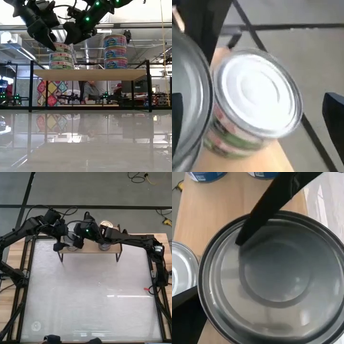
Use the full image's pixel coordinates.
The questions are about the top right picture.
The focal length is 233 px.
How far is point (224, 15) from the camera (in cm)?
13.7
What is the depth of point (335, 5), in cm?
302.7
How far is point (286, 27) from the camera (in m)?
2.226
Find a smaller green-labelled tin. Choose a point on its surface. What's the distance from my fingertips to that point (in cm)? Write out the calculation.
Where the fingertips would meet: pixel (258, 106), depth ≈ 10.9 cm
Smaller green-labelled tin: pixel (256, 106), depth ≈ 19.0 cm
Ahead = object depth − fingertip depth = 19.0 − 10.9 = 8.1 cm
Right of the fingertips ≈ 0.6 cm
Down from the fingertips ≈ 1.4 cm
Total distance = √(ahead² + right² + down²) = √(8.1² + 0.6² + 1.4²) = 8.2 cm
